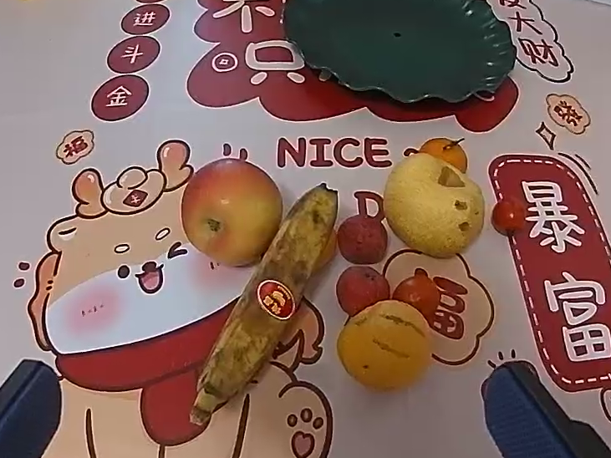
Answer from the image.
Operator: If the yellow fruit @ (430, 203) slid into the large apple @ (230, 200), which way would the large apple @ (230, 200) get knocked from the camera's view, right or left?
Robot: Left
Operator: Loading items starting from the right side of the image, is the large apple @ (230, 200) loaded before or after the yellow fruit @ (430, 203)?
Robot: After
